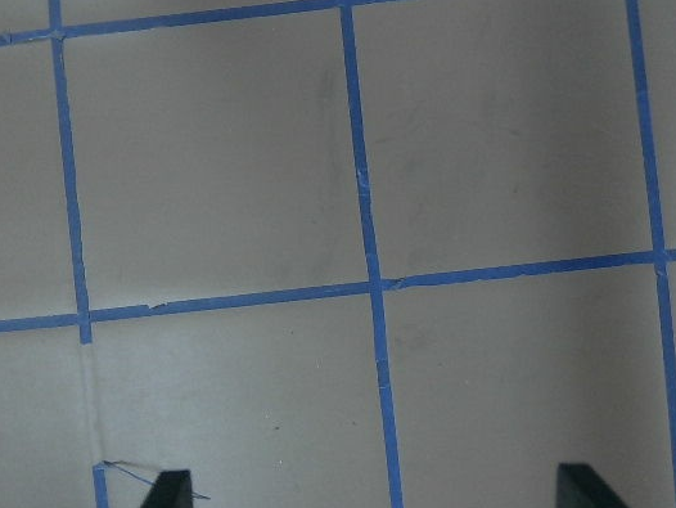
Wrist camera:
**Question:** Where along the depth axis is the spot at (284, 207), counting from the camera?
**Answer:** Depth: 19.6 inches.

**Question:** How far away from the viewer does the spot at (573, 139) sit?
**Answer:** The camera is 19.7 inches from the spot at (573, 139).

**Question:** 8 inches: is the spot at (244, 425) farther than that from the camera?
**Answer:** yes

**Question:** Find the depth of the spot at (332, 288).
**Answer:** I'd say 19.7 inches.

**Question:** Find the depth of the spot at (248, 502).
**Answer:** Close to 19.6 inches.

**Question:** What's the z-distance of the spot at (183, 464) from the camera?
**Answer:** Looks like 19.6 inches.

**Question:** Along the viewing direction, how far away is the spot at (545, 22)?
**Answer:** Approximately 19.7 inches.

